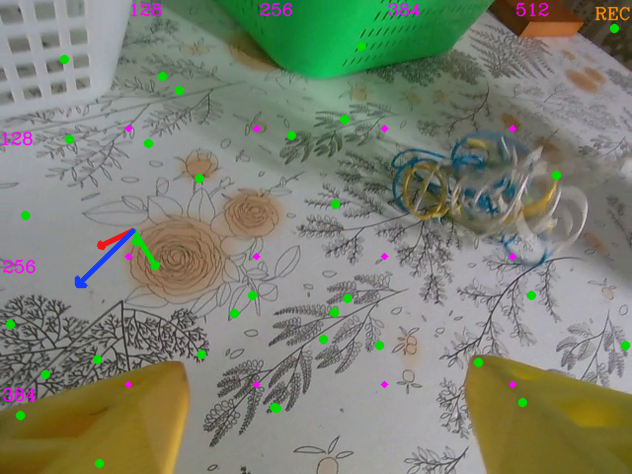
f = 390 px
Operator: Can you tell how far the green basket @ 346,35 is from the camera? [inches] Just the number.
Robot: 9.1
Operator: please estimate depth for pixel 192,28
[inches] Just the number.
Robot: 10.3
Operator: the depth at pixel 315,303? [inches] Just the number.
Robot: 6.8
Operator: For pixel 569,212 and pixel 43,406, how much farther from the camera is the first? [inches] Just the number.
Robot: 7.9
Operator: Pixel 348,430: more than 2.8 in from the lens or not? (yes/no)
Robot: yes
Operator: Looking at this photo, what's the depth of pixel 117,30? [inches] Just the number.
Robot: 6.5
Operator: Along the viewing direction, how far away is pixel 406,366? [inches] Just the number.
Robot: 6.7
